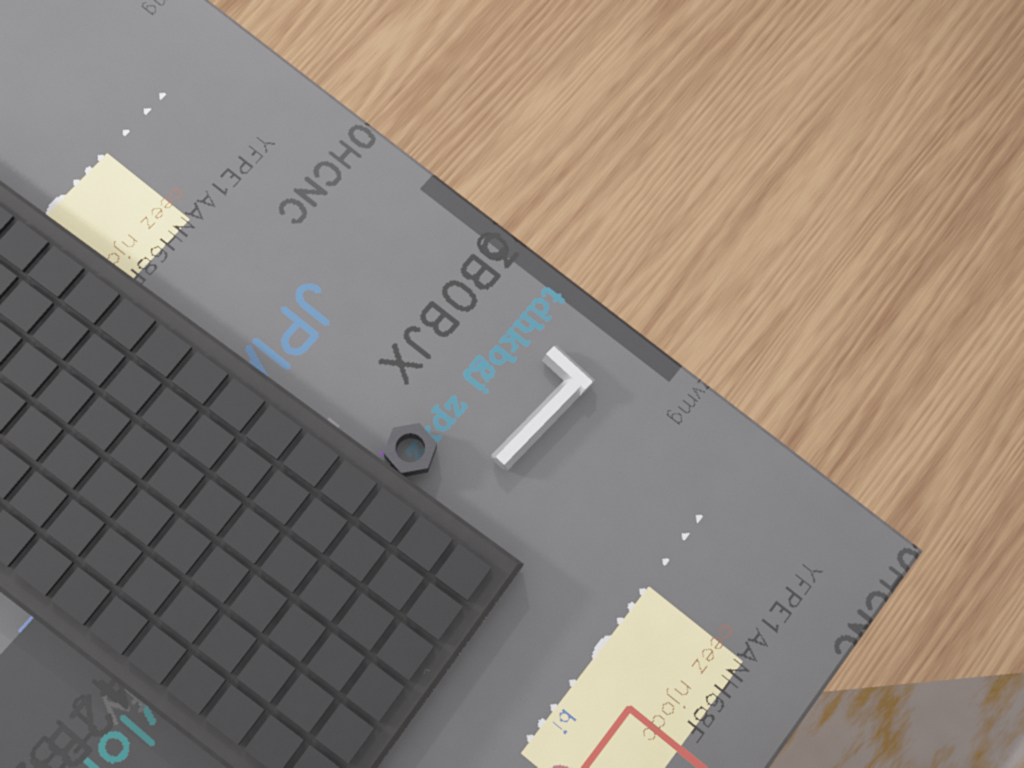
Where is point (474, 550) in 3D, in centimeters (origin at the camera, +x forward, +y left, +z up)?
(51.9, 1.5, -6.6)

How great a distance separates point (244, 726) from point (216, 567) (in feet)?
0.20

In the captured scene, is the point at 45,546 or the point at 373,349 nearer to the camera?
the point at 45,546

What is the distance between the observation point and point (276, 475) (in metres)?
0.52

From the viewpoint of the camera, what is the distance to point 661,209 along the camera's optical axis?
1597 mm

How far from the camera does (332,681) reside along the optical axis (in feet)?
1.64

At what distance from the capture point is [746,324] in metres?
1.56

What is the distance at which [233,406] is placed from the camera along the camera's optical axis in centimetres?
52.5

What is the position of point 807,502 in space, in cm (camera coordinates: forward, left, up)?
(54.5, -12.4, -5.0)

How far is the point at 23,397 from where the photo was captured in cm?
52.5

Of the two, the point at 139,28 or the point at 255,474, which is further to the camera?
the point at 139,28

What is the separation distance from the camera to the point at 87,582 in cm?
50.4

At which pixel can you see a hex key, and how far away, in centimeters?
(546, 409), 54.1 centimeters

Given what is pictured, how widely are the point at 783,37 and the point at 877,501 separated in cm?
60.6

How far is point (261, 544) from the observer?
0.51 meters

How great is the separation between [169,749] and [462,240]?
0.792ft

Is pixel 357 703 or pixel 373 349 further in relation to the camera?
pixel 373 349

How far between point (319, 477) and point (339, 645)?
67mm
